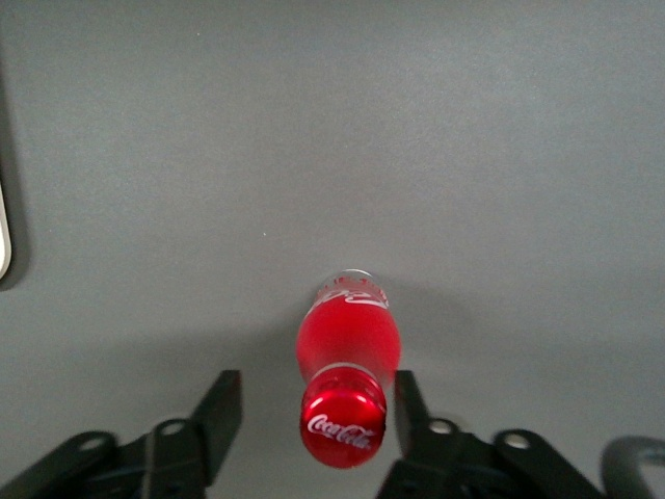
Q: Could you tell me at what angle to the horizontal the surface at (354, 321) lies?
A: 70°
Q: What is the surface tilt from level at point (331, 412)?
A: 4°
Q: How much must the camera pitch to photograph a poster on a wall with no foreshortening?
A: 85°
